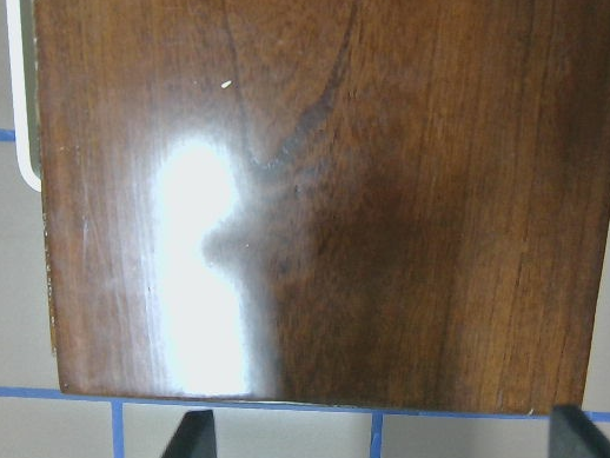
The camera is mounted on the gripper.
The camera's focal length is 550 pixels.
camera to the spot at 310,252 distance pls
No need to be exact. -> ~25 cm
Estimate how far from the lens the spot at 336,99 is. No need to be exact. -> ~24 cm
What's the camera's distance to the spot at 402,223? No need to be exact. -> ~25 cm
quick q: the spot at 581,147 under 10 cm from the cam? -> no
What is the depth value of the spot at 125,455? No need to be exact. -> ~53 cm
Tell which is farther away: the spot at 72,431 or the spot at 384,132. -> the spot at 72,431
